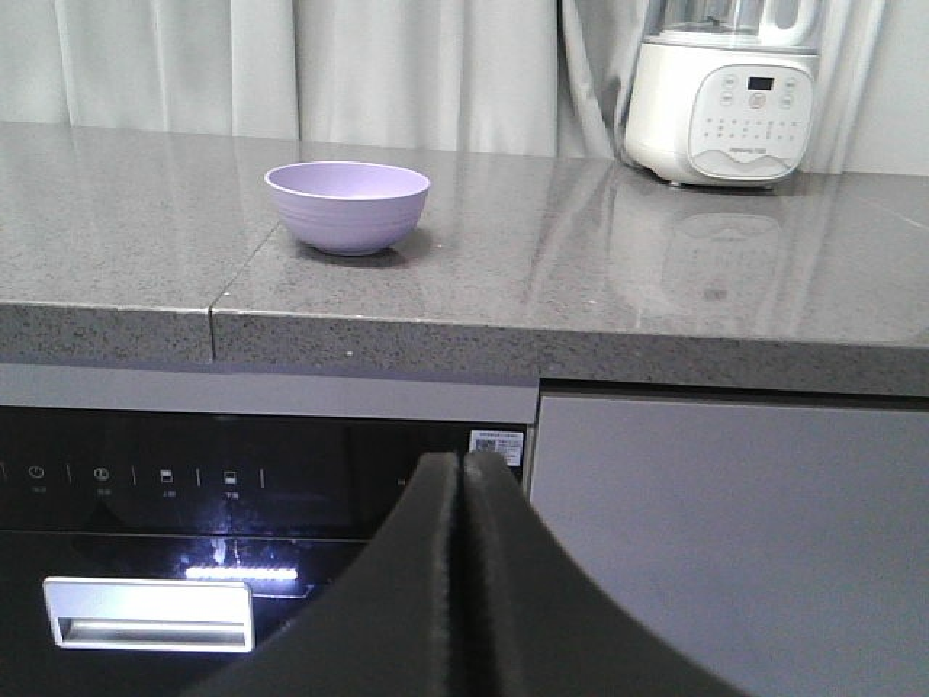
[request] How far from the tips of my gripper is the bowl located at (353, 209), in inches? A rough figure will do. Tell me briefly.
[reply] approx 17in
